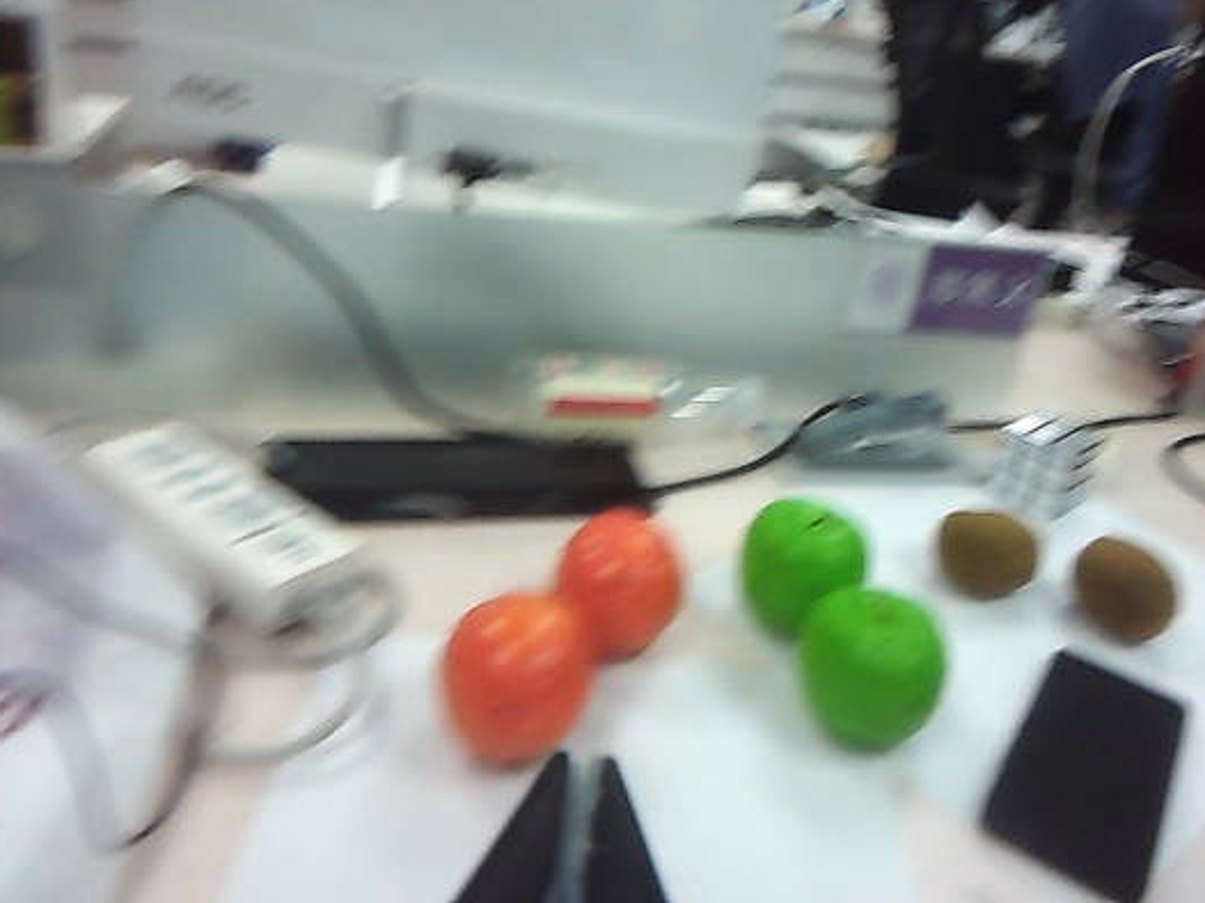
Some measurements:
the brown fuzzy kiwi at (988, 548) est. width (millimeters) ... 62
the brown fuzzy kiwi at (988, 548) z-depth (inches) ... 26.5
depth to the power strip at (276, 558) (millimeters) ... 550
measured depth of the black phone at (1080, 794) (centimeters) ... 52.9
